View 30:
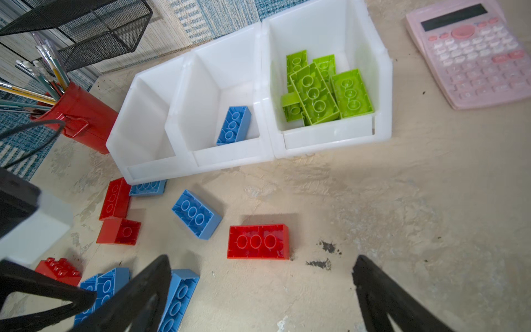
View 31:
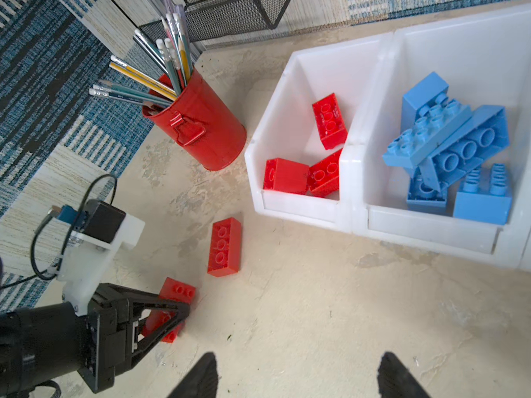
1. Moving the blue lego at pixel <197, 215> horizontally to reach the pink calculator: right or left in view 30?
right
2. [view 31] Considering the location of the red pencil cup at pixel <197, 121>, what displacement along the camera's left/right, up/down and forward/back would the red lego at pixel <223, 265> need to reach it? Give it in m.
0.045 left, 0.175 up and 0.038 forward
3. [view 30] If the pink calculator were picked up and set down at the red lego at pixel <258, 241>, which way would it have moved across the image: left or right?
left
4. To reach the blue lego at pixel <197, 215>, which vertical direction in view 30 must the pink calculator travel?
down
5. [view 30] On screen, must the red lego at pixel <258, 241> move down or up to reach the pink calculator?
up
